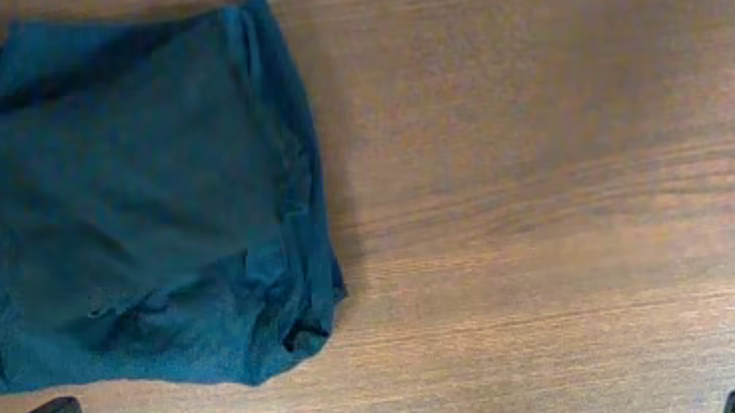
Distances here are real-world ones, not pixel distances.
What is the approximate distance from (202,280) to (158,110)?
4.47 inches

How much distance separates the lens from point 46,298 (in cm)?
42.5

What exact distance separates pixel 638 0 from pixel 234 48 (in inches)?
10.95

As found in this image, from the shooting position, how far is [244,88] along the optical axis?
0.427 metres

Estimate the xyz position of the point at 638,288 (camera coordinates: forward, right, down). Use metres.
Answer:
(0.430, 0.184, 0.056)

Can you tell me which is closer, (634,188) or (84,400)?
(634,188)

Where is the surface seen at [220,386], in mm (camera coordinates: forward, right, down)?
(470, -104, 128)

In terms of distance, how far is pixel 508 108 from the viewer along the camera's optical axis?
447mm

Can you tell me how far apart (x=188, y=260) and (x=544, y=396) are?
25.3 cm

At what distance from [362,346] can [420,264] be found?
0.070 m

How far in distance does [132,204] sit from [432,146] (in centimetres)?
20.1

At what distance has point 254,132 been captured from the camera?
41.9 centimetres

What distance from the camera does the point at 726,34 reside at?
0.426 m

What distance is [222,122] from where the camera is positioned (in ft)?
1.366

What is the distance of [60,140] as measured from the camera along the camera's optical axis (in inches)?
16.40

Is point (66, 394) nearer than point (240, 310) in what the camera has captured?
No

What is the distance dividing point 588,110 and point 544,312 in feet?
0.467

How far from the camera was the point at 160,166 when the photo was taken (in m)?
0.417

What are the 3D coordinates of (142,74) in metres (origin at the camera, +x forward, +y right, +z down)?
(0.420, -0.142, -0.084)

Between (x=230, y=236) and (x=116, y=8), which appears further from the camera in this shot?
(x=116, y=8)

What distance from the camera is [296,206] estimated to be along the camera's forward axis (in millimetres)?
436
